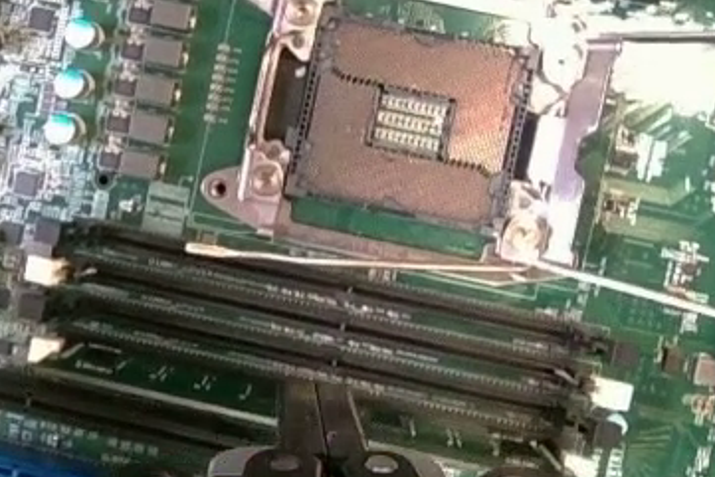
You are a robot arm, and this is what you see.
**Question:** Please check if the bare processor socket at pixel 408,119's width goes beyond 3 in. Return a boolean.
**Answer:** false

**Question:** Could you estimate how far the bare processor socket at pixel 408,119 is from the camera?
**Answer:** about 8.3 in

